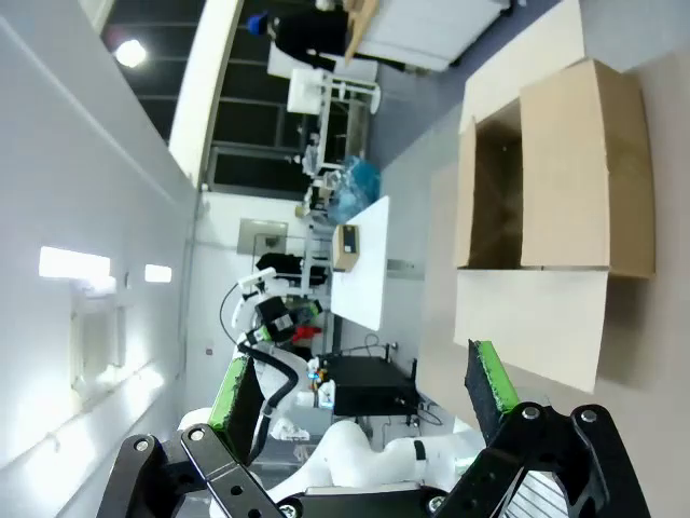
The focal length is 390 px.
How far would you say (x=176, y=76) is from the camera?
4893 mm

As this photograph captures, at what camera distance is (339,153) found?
5390 millimetres

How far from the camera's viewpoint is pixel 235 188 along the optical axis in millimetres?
5668

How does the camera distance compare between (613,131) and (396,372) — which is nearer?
(613,131)

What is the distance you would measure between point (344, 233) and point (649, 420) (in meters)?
1.80

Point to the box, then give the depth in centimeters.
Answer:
[561, 206], 40.2 centimeters

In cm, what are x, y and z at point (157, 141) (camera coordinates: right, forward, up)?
(-191.4, 357.5, 128.5)

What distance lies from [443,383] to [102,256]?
105.09 inches

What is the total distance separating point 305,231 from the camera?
562.6cm

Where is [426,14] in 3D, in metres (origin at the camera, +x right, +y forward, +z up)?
(0.494, 2.030, 1.546)

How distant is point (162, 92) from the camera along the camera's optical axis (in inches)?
192.16

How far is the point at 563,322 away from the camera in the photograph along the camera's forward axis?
40.8 centimetres

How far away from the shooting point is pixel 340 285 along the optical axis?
91.70 inches

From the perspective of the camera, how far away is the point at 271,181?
578.1 cm

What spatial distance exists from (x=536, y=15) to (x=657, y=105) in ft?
5.93

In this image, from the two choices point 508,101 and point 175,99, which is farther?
point 175,99

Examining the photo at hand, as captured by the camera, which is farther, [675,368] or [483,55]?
[483,55]

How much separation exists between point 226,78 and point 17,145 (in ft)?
15.28
